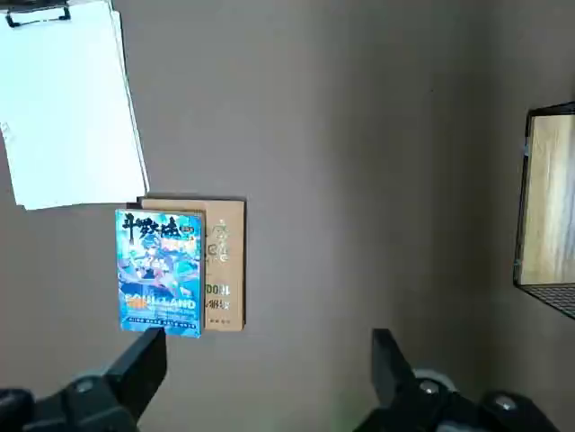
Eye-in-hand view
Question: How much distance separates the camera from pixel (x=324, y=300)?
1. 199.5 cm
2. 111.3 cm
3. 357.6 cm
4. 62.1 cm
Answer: 4.

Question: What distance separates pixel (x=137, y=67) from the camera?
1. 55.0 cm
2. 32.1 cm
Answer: 1.

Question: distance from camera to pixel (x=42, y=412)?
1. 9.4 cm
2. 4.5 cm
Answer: 1.

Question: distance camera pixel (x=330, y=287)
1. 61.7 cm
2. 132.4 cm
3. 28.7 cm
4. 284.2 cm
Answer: 1.

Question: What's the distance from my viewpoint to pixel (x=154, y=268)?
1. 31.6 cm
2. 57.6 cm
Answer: 2.

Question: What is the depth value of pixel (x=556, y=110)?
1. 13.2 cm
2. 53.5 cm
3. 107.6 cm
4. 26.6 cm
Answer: 2.

